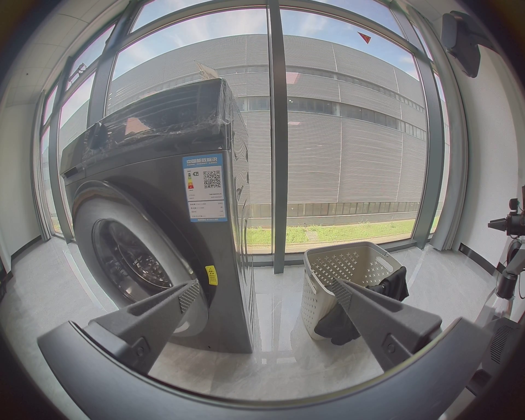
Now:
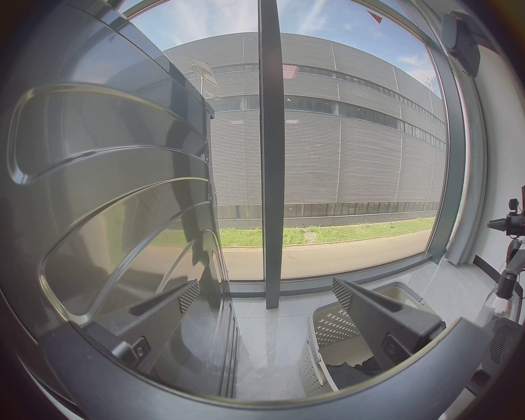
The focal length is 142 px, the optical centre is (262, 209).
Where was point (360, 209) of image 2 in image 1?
[361, 209]
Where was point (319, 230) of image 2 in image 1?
[320, 229]
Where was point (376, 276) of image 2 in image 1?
hidden
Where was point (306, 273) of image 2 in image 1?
hidden
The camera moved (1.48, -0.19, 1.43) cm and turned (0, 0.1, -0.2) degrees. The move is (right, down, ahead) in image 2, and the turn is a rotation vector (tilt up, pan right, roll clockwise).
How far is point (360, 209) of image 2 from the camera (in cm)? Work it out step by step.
Match in image 1: (361, 209)
Lens distortion: too large to triangulate
Depth by eye: about 78.9 cm
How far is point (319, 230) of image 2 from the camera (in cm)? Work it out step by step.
Match in image 1: (320, 229)
Lens distortion: small
With the camera's turn undone = (320, 229) rotated by (0, -0.1, 0.2) degrees = (320, 229)
Shift in x = 320 - 319 = 1 px, too small to triangulate
Depth by eye: about 82.4 cm
